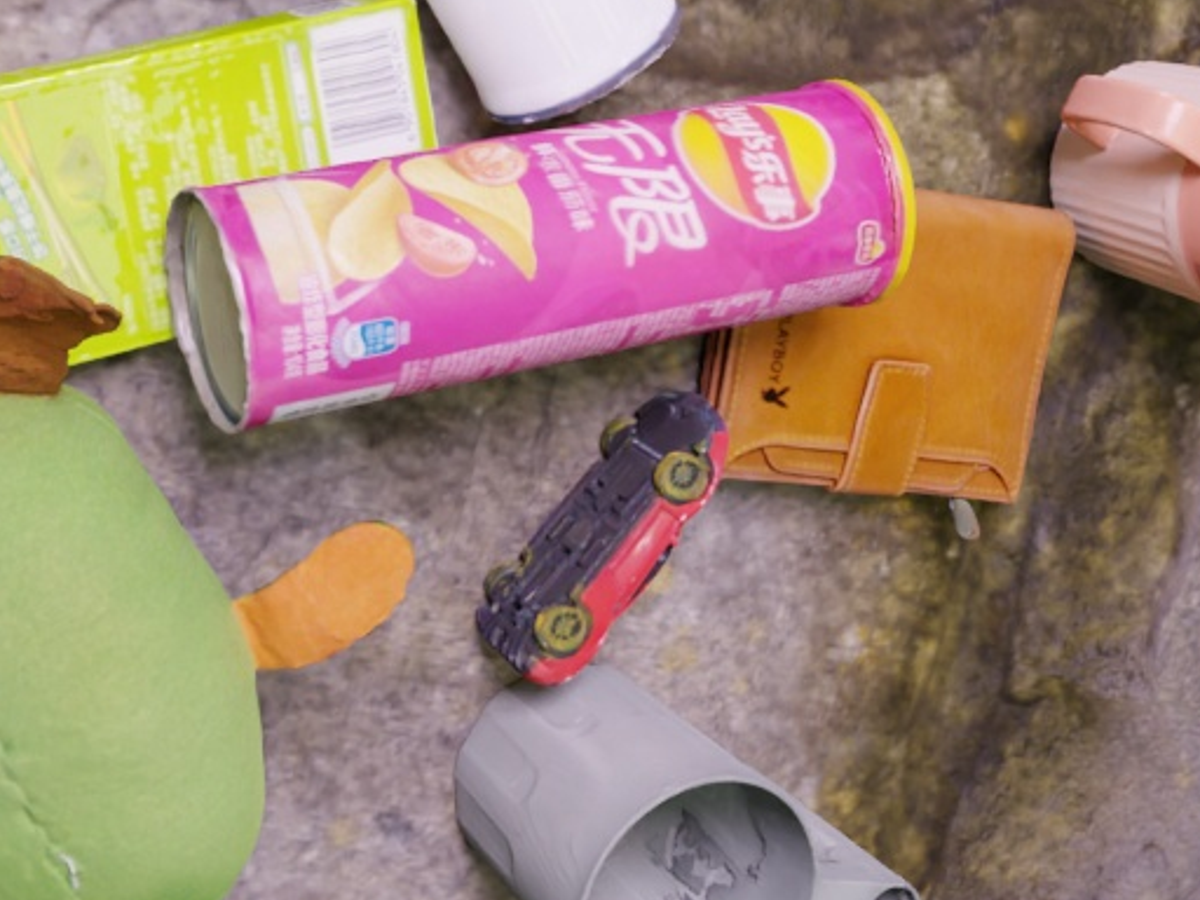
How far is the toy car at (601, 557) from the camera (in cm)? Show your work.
Edge pixels: (711, 405), (503, 663)
Physical size across the line of sight ≈ 10.7 cm
Size in pixels = √((711 - 503)² + (663 - 405)²) = 331 px
Focal length ≈ 2150 px
Depth = focal length · physical size / size in pixels = 2150 · 10.7 / 331 = 69.5 cm
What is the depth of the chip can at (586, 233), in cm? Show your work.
Edge pixels: (170, 314), (908, 167)
Physical size across the line of sight ≈ 21.9 cm
Size in pixels = √((908 - 170)² + (314 - 167)²) = 752 px
Depth = focal length · physical size / size in pixels = 2150 · 21.9 / 752 = 62.6 cm
